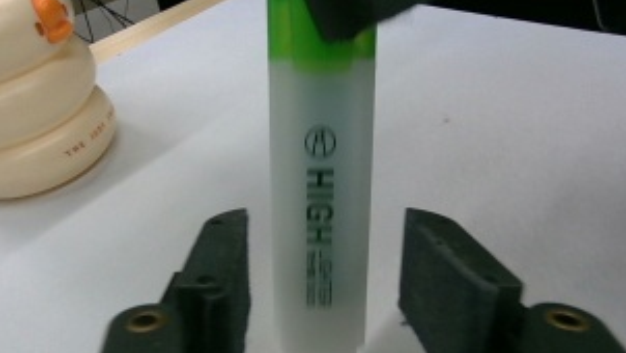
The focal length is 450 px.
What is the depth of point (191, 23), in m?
0.428
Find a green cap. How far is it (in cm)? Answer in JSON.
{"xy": [297, 44], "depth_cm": 9.7}
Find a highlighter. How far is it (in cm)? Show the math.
Position in the image: (322, 73)
Opposite edges: (270, 164), (370, 164)
Apparent size = 370 - 270 = 100 px
Physical size ~ 2.4 cm
Distance = focal length * physical size / apparent size = 450 * 2.4 / 100 = 10.8 cm
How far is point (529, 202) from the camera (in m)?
0.219
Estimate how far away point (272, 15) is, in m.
0.098
